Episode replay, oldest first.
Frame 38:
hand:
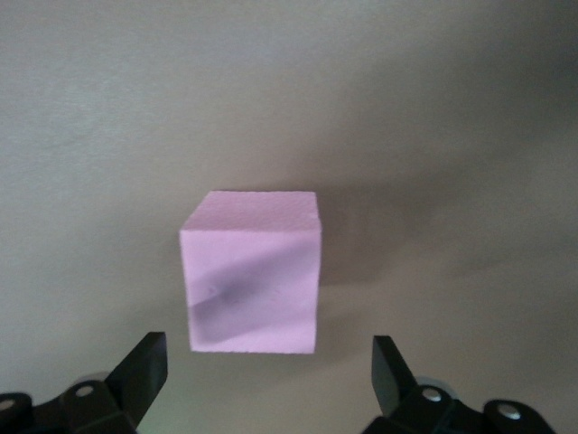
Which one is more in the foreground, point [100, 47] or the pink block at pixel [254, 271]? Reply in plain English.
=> Looks like the pink block at pixel [254, 271].
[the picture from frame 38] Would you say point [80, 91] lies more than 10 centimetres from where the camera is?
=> yes
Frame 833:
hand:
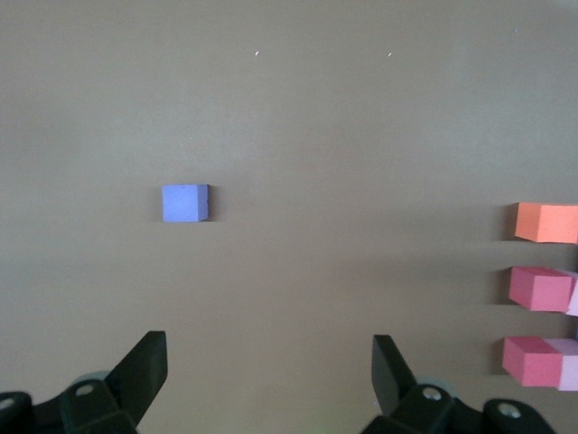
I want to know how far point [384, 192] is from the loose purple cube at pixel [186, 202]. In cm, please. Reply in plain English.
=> Somewhere around 33.5 centimetres.
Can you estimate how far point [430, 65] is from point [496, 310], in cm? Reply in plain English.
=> Approximately 44.7 centimetres.
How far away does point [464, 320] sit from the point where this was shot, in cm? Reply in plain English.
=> 63.4 centimetres from the camera.
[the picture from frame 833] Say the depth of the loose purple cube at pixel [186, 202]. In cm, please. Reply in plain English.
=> 57.0 centimetres or so.
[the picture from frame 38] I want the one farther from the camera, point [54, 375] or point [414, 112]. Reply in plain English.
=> I'd go with point [54, 375].
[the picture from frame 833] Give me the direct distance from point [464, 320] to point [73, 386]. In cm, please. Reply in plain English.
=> It's about 65.5 centimetres.
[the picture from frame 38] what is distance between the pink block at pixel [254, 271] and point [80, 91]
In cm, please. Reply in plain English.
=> About 13.4 centimetres apart.
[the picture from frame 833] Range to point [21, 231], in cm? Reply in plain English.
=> 64.4 centimetres from the camera.
